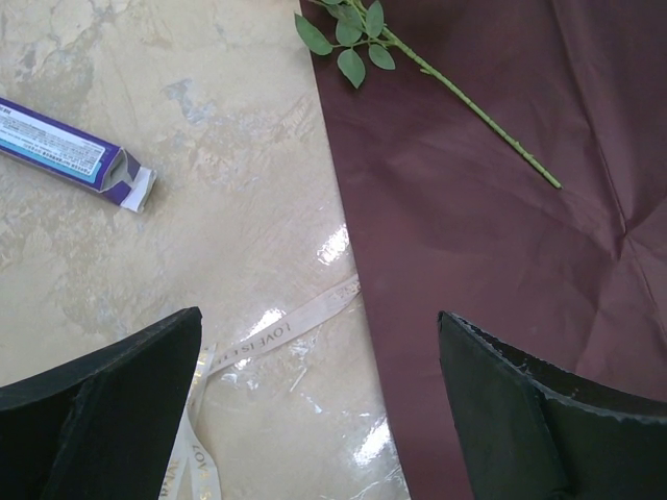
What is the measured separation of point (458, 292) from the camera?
1.281 feet

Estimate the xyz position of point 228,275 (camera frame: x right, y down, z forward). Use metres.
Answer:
(-0.109, 0.022, 0.399)

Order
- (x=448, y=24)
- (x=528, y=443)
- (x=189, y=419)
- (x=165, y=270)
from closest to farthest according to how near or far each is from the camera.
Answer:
(x=528, y=443), (x=189, y=419), (x=165, y=270), (x=448, y=24)

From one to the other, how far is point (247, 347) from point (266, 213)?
0.13m

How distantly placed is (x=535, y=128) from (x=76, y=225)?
0.48 meters

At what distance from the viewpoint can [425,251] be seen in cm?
39.6

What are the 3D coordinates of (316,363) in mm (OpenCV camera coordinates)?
(-23, 104, 385)

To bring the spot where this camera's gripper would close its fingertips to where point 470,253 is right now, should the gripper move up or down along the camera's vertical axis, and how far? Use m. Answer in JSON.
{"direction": "up", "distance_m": 0.024}

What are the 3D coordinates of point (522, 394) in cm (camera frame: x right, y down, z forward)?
(3.7, 2.9, 8.2)

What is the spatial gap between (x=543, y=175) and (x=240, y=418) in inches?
15.00

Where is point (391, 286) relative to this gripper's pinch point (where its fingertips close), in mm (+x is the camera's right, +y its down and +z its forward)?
(57, 8, 240)

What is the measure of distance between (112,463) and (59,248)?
0.40m

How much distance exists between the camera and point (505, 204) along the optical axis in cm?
40.6

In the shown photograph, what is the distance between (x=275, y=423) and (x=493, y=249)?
0.875 feet

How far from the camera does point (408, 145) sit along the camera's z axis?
41.6 cm

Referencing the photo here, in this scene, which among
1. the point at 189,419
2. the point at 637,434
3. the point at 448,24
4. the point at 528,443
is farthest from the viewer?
the point at 448,24

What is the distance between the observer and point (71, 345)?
1.279 feet

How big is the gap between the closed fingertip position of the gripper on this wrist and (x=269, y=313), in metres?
0.25

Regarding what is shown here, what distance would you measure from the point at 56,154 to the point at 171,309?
18.0cm

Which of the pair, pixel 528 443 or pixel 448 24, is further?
pixel 448 24

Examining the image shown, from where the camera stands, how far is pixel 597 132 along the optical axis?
41.7cm

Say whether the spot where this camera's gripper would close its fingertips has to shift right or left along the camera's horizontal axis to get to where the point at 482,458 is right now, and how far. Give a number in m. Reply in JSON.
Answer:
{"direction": "right", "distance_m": 0.045}

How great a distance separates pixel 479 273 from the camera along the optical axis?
0.39 m

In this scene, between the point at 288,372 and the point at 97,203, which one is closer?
the point at 288,372

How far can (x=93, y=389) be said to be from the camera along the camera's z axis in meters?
0.08

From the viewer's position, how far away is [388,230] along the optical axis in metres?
0.40

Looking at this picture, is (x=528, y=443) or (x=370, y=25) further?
(x=370, y=25)
